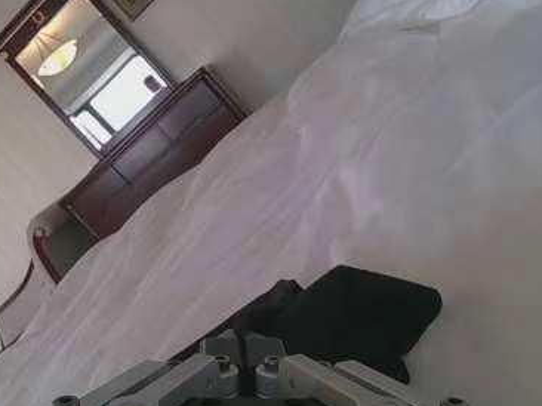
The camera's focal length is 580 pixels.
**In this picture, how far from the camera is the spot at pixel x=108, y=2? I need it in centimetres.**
343.1 cm

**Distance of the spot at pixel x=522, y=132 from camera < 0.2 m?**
nope

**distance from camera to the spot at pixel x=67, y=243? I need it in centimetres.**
327.7 cm

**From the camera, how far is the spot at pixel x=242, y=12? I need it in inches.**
137.0 in

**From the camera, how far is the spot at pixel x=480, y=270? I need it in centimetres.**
28.0 cm

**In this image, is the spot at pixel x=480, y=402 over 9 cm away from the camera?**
yep

